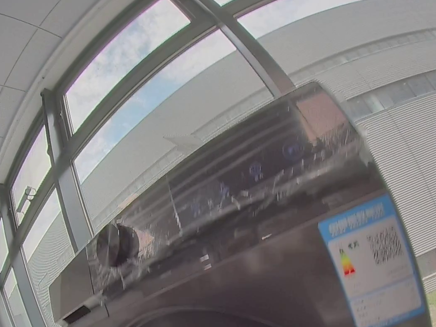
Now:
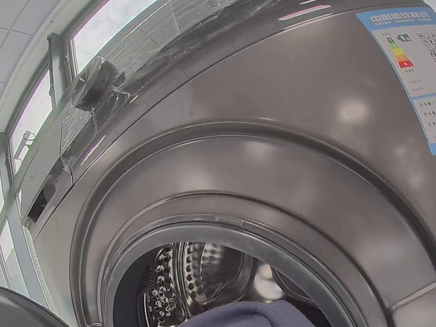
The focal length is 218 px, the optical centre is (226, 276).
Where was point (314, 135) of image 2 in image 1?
[274, 323]
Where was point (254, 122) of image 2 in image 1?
[237, 311]
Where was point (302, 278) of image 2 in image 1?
out of view
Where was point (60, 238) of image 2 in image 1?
out of view
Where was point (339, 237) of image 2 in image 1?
out of view
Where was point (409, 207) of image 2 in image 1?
out of view
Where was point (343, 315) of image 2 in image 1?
out of view
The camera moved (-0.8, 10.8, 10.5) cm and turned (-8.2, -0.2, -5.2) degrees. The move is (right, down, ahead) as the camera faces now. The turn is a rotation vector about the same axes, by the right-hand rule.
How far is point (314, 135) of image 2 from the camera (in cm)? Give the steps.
In image 1: (274, 323)
Lens distortion: too large to triangulate
Depth ≈ 11.4 cm
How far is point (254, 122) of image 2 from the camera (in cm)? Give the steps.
In image 1: (237, 311)
Lens distortion: too large to triangulate
Depth ≈ 12.6 cm
